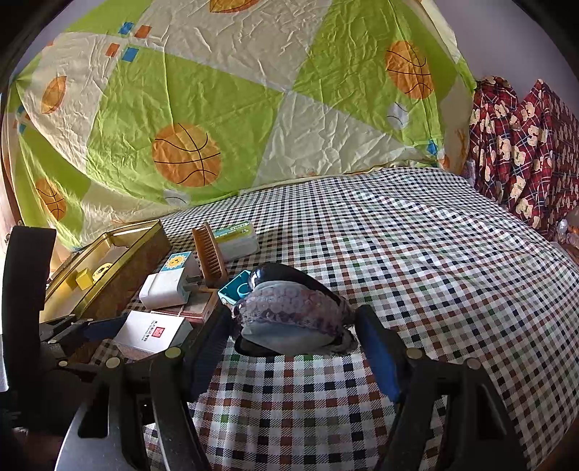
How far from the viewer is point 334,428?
96 millimetres

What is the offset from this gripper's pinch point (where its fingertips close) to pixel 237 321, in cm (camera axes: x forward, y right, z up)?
(-3.1, -2.7, 0.3)

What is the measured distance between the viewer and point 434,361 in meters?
0.063

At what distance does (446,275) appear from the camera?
0.574ft

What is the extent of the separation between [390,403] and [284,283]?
100mm

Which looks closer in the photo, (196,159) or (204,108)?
(204,108)

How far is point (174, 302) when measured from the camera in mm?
179

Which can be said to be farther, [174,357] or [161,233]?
[161,233]

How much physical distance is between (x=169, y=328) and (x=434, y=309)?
0.215 meters

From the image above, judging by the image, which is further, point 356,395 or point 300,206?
point 300,206

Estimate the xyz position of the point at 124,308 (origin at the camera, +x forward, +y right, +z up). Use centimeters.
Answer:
(21.6, -21.3, -7.4)

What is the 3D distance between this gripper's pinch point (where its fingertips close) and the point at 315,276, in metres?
0.090

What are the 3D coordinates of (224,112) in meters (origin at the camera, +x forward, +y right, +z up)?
(0.369, -0.136, 0.274)

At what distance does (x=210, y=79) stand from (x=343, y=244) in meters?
0.406

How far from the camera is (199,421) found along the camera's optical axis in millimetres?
105

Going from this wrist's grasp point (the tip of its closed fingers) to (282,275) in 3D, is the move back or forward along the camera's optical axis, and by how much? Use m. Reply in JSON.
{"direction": "back", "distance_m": 0.025}

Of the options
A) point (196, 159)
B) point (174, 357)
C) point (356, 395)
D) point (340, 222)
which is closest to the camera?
point (174, 357)

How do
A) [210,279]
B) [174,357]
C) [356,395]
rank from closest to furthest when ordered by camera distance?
[174,357] → [356,395] → [210,279]

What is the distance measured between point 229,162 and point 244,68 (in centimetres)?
20.8

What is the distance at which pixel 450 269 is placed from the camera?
18.3cm

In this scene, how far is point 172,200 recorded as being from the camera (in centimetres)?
47.0

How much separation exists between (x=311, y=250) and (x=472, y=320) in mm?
186

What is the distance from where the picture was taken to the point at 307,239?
278 millimetres

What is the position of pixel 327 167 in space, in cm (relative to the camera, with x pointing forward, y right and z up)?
(46.3, 7.8, 17.9)

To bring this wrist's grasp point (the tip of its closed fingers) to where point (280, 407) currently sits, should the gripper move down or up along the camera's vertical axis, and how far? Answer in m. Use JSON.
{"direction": "down", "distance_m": 0.062}

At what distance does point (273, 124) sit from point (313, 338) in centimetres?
42.8

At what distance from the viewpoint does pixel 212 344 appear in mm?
84
